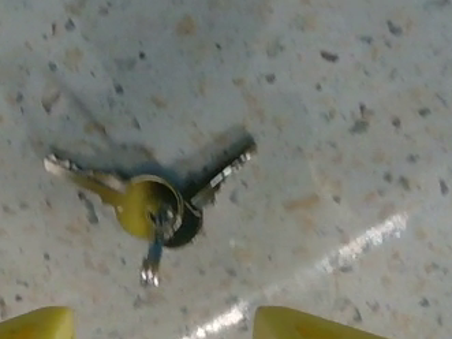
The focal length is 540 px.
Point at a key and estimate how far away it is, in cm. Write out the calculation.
Location: (200, 193)
Endpoints: (165, 245), (239, 141)
Span in pixels = √((239 − 165)² + (245 − 141)²) = 128 px
True span ≈ 2.7 cm
Distance = focal length × true span / span in pixels = 540 × 2.7 / 128 = 11.4 cm
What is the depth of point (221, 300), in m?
0.119
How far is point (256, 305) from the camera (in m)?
0.119
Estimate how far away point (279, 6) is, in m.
0.102
